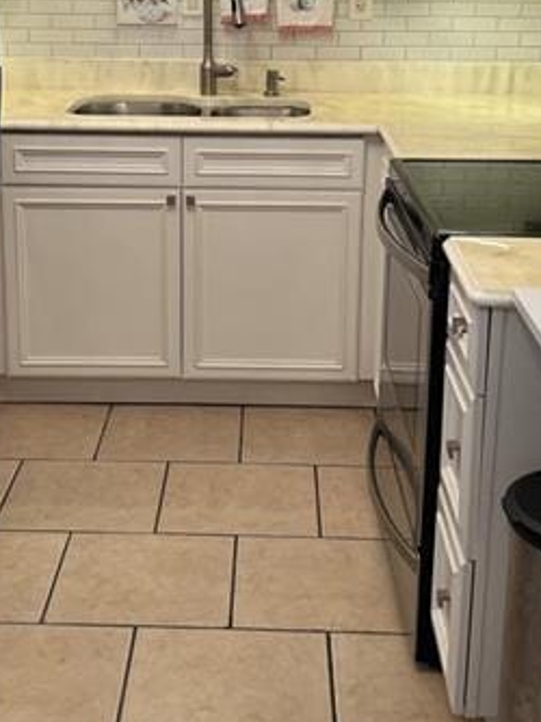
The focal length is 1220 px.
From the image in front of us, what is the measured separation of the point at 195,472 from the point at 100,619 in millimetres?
756

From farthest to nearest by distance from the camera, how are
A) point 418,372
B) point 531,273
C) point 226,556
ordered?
1. point 226,556
2. point 418,372
3. point 531,273

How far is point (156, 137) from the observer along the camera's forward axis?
11.5 feet

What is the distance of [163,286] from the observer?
3.68m

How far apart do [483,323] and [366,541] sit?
1.17 metres

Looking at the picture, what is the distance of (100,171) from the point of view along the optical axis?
140 inches

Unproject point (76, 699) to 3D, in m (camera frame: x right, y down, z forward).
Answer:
(-0.38, 0.66, 2.50)

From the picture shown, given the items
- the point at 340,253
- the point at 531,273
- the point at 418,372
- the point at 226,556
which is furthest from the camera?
the point at 340,253

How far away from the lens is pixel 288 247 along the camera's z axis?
3645 mm

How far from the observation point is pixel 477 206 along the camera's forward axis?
2.61 meters

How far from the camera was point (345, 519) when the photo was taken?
3.23 meters

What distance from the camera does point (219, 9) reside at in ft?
13.1

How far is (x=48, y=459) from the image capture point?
351cm

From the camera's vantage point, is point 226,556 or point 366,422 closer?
point 226,556

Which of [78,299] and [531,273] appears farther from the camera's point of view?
[78,299]

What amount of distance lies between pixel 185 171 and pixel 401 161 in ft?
2.49

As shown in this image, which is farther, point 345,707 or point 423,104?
point 423,104

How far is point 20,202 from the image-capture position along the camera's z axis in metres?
3.58

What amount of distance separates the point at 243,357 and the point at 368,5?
126 cm

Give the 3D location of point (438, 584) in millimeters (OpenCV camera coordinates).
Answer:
(326, 431, 2488)

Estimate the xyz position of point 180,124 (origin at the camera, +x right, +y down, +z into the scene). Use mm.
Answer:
(-263, -695, 3528)

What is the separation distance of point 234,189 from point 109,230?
1.30 feet

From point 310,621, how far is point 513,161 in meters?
1.23
